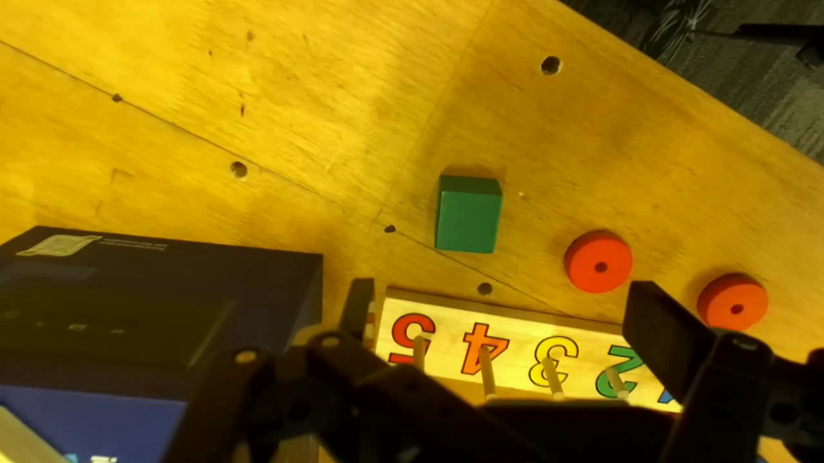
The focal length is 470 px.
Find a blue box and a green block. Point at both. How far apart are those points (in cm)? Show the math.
Blue box: at (128, 348), depth: about 19.3 cm
Green block: at (469, 216), depth: about 24.0 cm
Offset across the image: about 15.5 cm
Depth offset = 24.0 - 19.3 = 4.7 cm
Distance = sqrt(offset across the image^2 + depth offset^2) = sqrt(15.5^2 + 4.7^2) = 16.2 cm
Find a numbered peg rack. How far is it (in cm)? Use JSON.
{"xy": [518, 359], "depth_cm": 29.5}
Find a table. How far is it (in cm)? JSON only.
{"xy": [309, 84], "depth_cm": 24.0}
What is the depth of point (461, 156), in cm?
25.2
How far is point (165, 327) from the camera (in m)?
0.207
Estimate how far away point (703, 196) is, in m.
0.257
